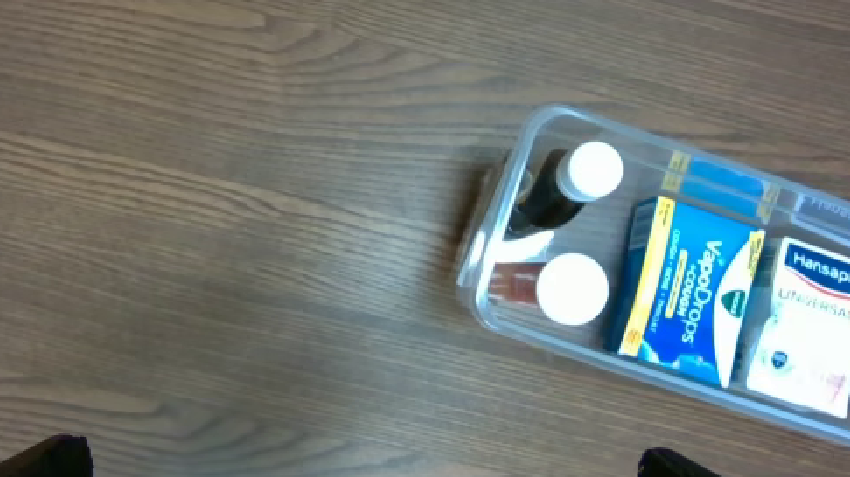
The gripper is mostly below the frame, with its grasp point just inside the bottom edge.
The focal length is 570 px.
How much further along its pointing direction must the tool tip go to reach the level of the container located at <686, 175>?

Approximately 27.9cm

Does the container located at <686, 175> lie on the left-hand or right-hand side of the gripper?

Right

